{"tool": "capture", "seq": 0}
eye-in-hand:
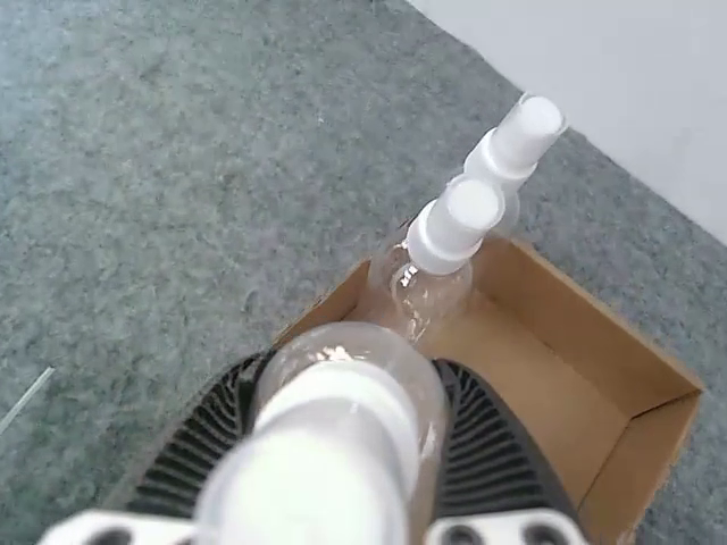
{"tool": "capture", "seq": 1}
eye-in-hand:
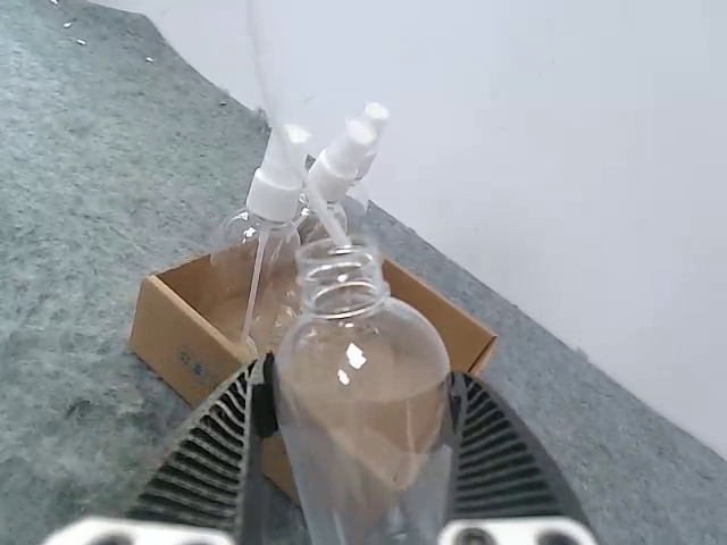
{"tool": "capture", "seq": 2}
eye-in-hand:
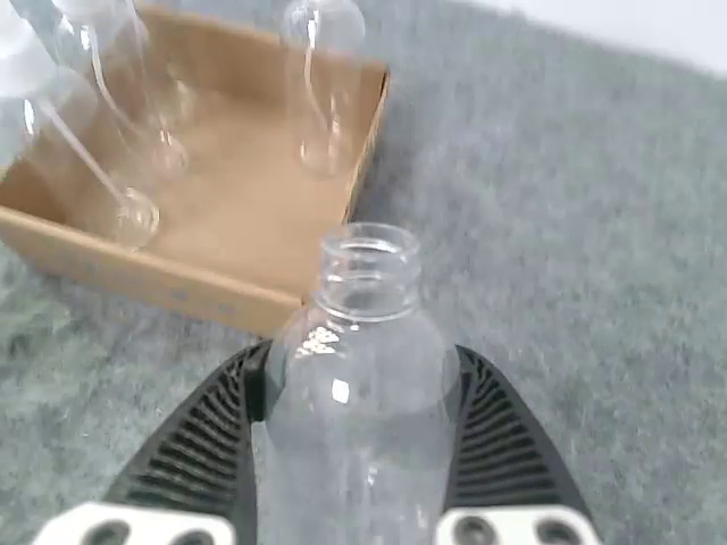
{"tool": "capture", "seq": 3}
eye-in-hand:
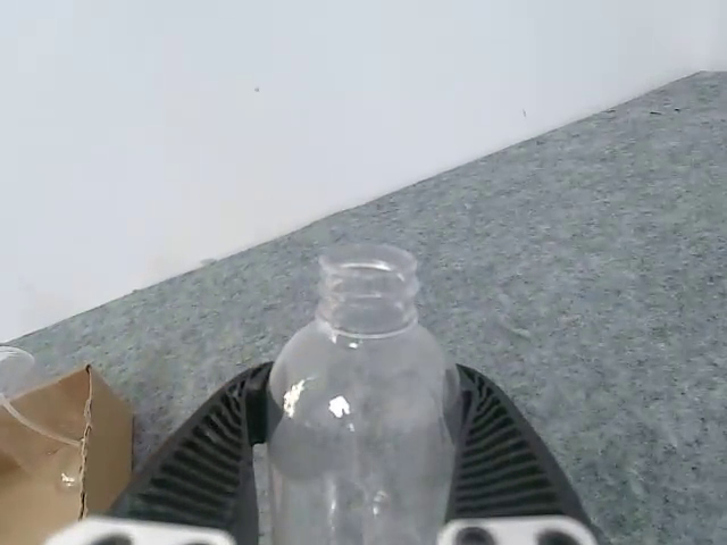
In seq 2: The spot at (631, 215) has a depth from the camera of 33 centimetres.
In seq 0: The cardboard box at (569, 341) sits 28 centimetres from the camera.
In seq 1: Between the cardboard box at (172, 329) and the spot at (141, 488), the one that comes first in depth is the spot at (141, 488).
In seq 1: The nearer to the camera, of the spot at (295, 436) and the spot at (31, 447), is the spot at (295, 436).
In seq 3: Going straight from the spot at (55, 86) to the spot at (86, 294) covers 18 centimetres.
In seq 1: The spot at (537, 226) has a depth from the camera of 45 centimetres.
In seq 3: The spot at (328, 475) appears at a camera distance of 11 centimetres.
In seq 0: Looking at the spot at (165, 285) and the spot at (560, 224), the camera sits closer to the spot at (165, 285).
